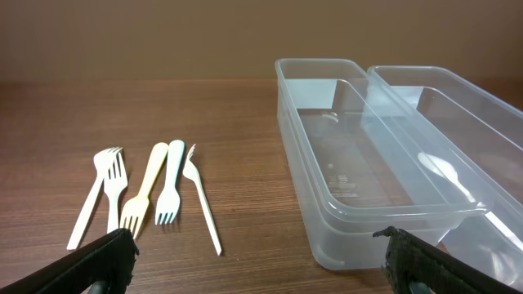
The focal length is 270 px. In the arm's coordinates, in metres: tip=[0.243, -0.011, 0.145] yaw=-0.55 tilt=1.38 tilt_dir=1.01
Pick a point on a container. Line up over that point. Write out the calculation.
Container: at (368, 187)
Where the gripper would land: below the image
Offset right in the image ≈ 0.142 m
Offset up in the image ≈ 0.186 m
Image right, in the arm's axes = (cos(yaw), sin(yaw)) = (cos(-0.55), sin(-0.55)) = (0.853, -0.523)
Image up, in the arm's axes = (-sin(yaw), cos(yaw)) = (0.523, 0.853)
Move = offset right · image right + offset up · image up = 0.142 · (0.853, -0.523) + 0.186 · (0.523, 0.853) = (0.218, 0.084) m
New position = tip + move = (0.243, -0.011) + (0.218, 0.084) = (0.461, 0.073) m
Length of the move = √(0.218² + 0.084²) = 0.234 m
Already lined up (within 0.02 m)? 0.234 ≥ 0.02, so no
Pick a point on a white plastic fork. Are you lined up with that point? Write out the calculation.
White plastic fork: at (167, 204)
Where the gripper would land: below the image
Offset right in the image ≈ -0.100 m
Offset up in the image ≈ 0.144 m
Image right, in the arm's axes = (cos(yaw), sin(yaw)) = (cos(-0.55), sin(-0.55)) = (0.853, -0.523)
Image up, in the arm's axes = (-sin(yaw), cos(yaw)) = (0.523, 0.853)
Move = offset right · image right + offset up · image up = -0.100 · (0.853, -0.523) + 0.144 · (0.523, 0.853) = (-0.010, 0.175) m
New position = tip + move = (0.243, -0.011) + (-0.010, 0.175) = (0.233, 0.164) m
Length of the move = √((-0.010)² + 0.175²) = 0.175 m
Lined up (within 0.02 m)? 0.175 ≥ 0.02, so no
